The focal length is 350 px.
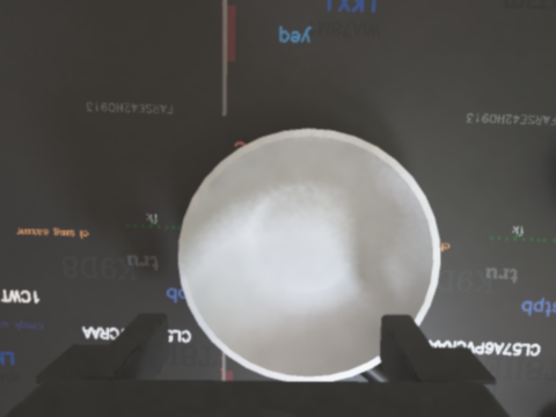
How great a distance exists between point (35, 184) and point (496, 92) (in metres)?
0.24

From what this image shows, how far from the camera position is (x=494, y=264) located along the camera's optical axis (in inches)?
7.24

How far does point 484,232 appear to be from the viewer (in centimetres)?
18.2

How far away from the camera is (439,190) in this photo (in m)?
0.18

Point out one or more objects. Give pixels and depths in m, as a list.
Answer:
- bowl (307,254): 0.185 m

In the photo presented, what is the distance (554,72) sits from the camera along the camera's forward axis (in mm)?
169

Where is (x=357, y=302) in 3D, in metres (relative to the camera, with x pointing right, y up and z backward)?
(0.042, -0.049, -0.182)

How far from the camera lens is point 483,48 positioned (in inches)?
6.66

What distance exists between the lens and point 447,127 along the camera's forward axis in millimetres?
176

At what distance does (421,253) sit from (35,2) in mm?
222

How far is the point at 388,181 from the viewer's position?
0.521 ft

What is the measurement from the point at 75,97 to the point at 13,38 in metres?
0.04

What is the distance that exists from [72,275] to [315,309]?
13.4 centimetres

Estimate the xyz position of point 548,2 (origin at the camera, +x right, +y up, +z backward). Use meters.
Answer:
(0.130, 0.099, -0.165)

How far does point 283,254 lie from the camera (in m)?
0.19
